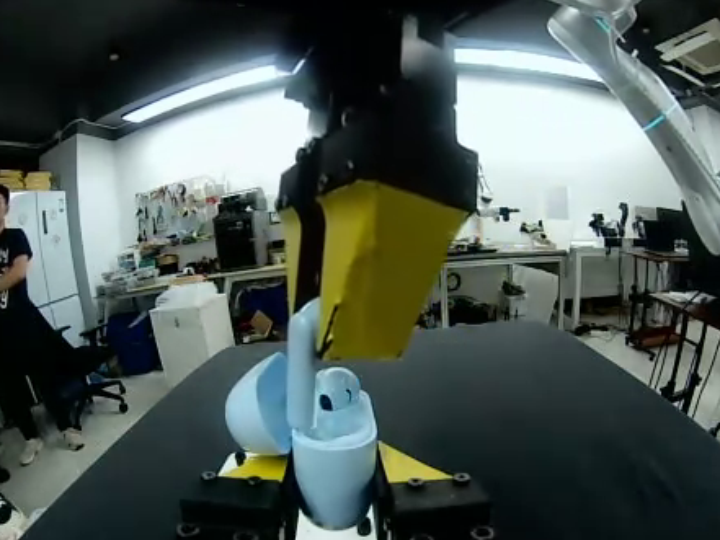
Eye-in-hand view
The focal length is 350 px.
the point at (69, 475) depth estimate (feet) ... 3.5
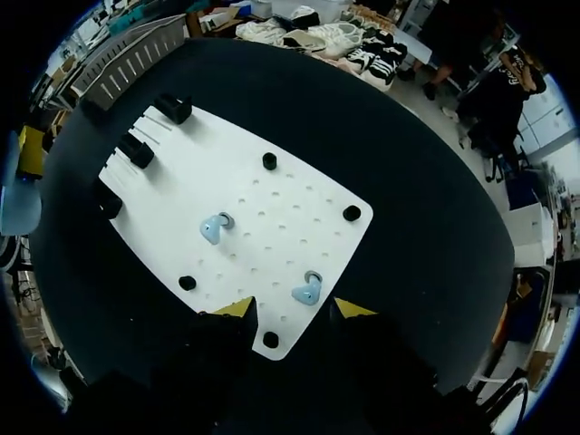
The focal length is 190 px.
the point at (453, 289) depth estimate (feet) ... 0.5
